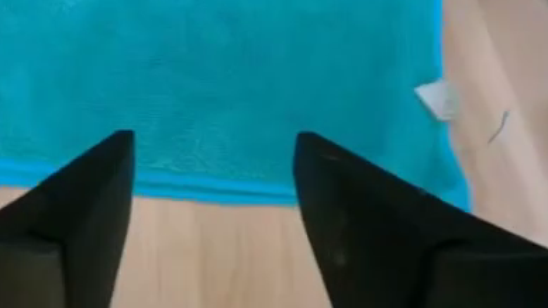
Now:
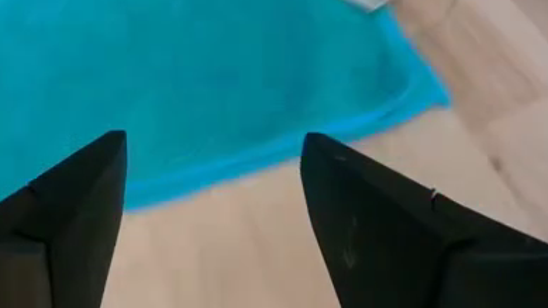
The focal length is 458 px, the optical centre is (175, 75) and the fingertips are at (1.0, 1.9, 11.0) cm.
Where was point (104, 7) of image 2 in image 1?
[221, 23]
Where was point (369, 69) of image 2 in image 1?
[422, 165]
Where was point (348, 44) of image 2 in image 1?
[414, 139]
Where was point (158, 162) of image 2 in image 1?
[225, 168]
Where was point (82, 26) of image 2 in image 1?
[196, 29]
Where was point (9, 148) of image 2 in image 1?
[96, 105]
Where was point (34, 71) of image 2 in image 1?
[141, 48]
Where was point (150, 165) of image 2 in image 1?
[216, 168]
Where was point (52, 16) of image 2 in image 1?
[172, 10]
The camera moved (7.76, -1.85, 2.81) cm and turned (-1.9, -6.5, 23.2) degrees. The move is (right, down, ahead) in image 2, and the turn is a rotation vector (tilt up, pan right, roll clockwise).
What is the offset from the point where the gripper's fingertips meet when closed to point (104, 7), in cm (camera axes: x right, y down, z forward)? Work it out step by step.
In image 1: (221, 23)
Lens distortion: small
Without the rotation = (221, 23) rotated by (1.9, 6.5, -23.2) degrees = (245, -18)
Parallax in x = 245 - 104 = 141 px
Pixels from centre = 245 - 175 = 70 px
Depth = (focal length * move right - pixels from centre * move ahead) / parallax = (458 * 7.76 - 70 * 2.81) / 141 = (3554.08 - 196.7) / 141 = 3357.38 / 141 = 23.8 cm
Right of the camera = (x - centre x) * depth / focal length = (104 - 175) * 23.8 / 458 = -3.7 cm
Down from the camera = (y - centre y) * depth / focal length = (7 - 75) * 23.8 / 458 = -3.5 cm
Offset = (right, down, depth) - fingertips = (-3.7, -3.5, 23.8) - (1.0, 1.9, 11.0) = (-4.7, -5.4, 12.8) cm
Between the fingers? no
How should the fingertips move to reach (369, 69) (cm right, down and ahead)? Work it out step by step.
In image 1: (422, 165)
Lens distortion: small
Without the rotation = (422, 165) rotated by (1.9, 6.5, -23.2) degrees = (506, 33)
Parallax in x = 506 - 369 = 137 px
Pixels from centre = 506 - 175 = 331 px
Depth = (focal length * move right - pixels from centre * move ahead) / parallax = (458 * 7.76 - 331 * 2.81) / 137 = (3554.08 - 930.11) / 137 = 2623.97 / 137 = 19.2 cm
Right of the camera = (x - centre x) * depth / focal length = (369 - 175) * 19.2 / 458 = 8.1 cm
Down from the camera = (y - centre y) * depth / focal length = (69 - 75) * 19.2 / 458 = -0.3 cm
Offset = (right, down, depth) - fingertips = (8.1, -0.3, 19.2) - (1.0, 1.9, 11.0) = (7.1, -2.2, 8.2) cm
Between the fingers? no
